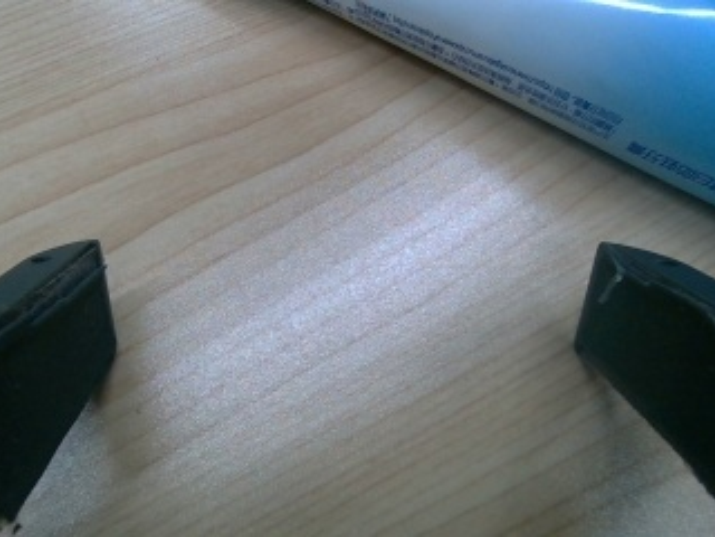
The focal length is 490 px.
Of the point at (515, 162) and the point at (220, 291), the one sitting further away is the point at (515, 162).
